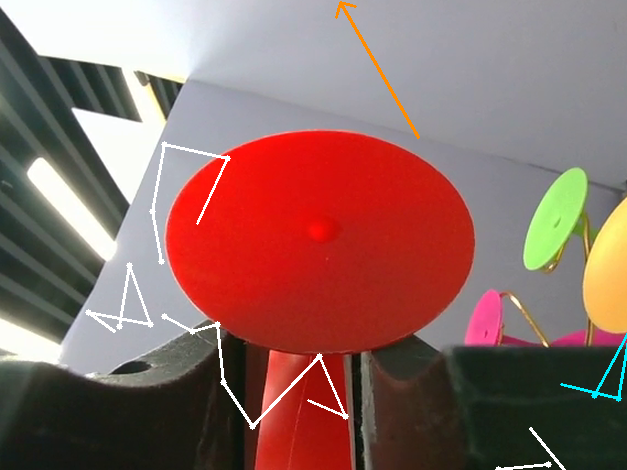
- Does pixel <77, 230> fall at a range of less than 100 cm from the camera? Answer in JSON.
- {"value": false}
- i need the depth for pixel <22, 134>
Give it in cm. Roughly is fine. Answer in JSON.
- {"value_cm": 208}
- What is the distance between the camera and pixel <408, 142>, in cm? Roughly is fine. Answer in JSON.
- {"value_cm": 85}
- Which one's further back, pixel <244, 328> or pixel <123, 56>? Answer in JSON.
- {"value": "pixel <123, 56>"}
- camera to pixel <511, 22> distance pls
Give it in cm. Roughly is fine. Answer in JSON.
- {"value_cm": 59}
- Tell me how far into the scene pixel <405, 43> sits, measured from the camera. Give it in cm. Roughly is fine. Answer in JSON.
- {"value_cm": 67}
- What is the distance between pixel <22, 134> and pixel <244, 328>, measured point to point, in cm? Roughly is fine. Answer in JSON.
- {"value_cm": 247}
